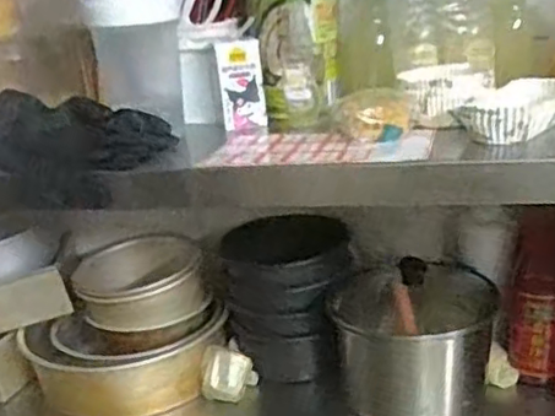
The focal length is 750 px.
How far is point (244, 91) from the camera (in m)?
0.779
